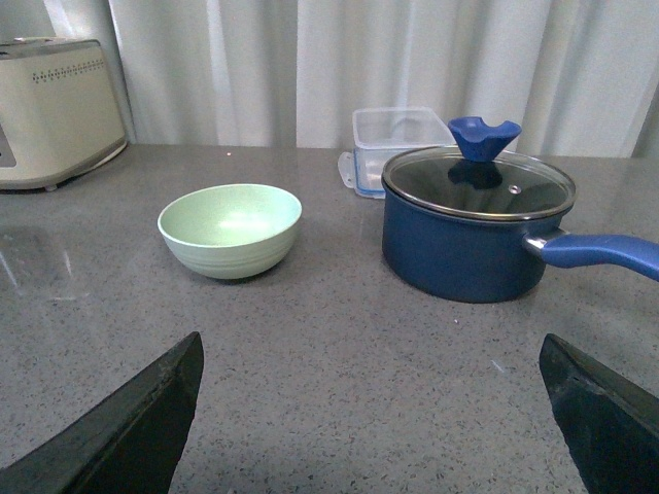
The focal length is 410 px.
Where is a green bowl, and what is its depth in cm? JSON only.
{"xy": [230, 232], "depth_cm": 44.7}
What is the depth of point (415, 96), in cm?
69.7
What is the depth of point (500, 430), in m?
0.254
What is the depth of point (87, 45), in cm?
62.3
